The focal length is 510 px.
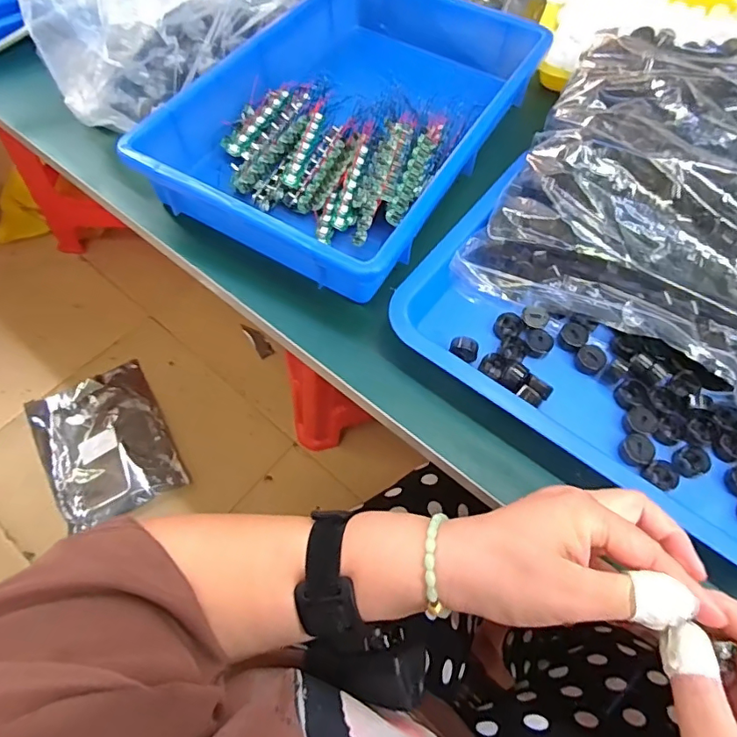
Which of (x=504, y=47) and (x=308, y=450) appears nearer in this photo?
(x=504, y=47)

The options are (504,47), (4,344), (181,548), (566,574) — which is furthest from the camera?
(4,344)

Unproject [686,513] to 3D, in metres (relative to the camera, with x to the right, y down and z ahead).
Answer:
(0.204, 0.092, 0.326)

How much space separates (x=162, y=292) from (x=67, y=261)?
306 millimetres

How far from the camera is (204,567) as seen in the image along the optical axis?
298mm

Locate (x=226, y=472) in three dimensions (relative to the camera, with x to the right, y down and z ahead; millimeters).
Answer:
(-308, 224, 1122)

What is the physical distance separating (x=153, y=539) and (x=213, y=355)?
93.8cm

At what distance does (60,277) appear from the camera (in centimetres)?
130.0

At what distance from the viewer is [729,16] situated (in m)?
0.587

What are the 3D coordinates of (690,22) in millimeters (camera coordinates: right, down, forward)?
(386, -415, 582)

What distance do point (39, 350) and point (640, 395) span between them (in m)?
1.285

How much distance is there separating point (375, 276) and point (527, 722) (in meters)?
0.445

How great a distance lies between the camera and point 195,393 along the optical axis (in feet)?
3.896

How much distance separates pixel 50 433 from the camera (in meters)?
1.098

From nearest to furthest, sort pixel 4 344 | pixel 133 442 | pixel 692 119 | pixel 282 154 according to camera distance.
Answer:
1. pixel 692 119
2. pixel 282 154
3. pixel 133 442
4. pixel 4 344

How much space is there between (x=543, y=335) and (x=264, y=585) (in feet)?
0.857

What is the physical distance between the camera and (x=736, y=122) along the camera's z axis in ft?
1.246

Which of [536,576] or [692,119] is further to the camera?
[692,119]

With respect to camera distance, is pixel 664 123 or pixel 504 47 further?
pixel 504 47

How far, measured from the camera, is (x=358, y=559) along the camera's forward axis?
0.924ft

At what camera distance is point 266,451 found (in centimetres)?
112.2

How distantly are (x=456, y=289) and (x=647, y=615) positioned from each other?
0.250 metres

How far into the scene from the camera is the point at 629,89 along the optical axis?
0.423 meters
